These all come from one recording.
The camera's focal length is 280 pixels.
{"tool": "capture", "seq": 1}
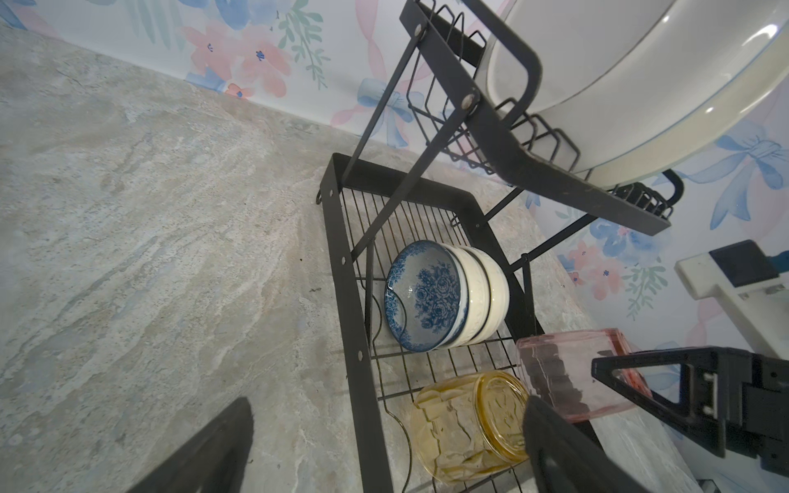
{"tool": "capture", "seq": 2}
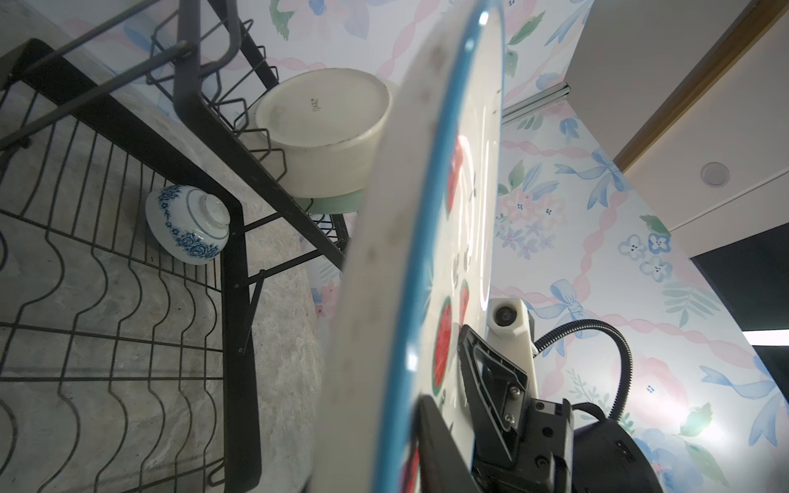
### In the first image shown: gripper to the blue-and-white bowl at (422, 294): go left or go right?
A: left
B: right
B

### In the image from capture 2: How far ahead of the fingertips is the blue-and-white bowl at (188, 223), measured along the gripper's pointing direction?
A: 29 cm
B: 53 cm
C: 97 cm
A

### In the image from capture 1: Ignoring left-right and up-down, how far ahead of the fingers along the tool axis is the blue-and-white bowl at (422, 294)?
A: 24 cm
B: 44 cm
A

